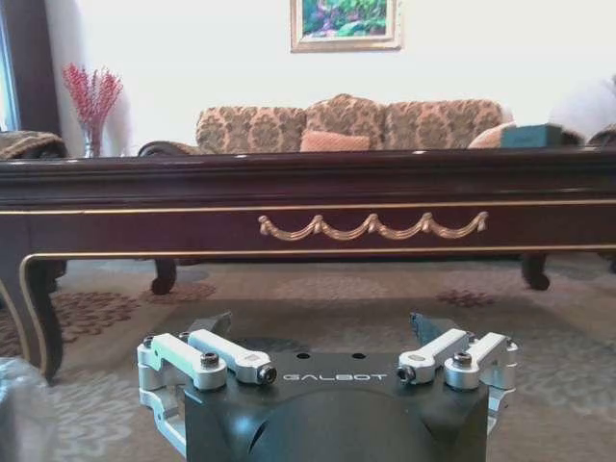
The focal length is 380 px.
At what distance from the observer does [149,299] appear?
58.38 inches

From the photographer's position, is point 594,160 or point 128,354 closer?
point 594,160

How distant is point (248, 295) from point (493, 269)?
46.31 inches

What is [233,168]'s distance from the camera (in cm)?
73.4

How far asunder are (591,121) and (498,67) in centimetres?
78.1

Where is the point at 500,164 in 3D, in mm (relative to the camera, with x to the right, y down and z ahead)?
(377, -133, 715)

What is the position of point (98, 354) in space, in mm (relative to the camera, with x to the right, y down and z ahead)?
(-558, 330, 1019)

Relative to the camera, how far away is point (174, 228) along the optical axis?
2.569 feet

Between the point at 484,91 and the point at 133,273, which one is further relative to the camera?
the point at 484,91

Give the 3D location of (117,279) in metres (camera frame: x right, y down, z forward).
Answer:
(-0.883, 0.218, 1.786)

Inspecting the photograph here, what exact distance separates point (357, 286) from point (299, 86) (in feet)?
5.853

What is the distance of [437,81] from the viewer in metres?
2.718

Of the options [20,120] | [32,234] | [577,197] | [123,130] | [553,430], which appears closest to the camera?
[553,430]

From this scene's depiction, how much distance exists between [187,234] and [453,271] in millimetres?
1412

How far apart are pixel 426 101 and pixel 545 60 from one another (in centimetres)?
95.2

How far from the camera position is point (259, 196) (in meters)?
0.762

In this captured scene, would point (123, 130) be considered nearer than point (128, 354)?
No

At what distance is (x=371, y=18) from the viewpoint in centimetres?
267.8

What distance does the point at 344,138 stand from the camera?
2.468 metres

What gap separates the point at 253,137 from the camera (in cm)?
252.9

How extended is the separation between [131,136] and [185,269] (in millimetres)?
1501

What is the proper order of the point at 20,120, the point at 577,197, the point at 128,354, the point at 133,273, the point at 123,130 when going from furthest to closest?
1. the point at 123,130
2. the point at 20,120
3. the point at 133,273
4. the point at 128,354
5. the point at 577,197

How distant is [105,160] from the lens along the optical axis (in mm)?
743
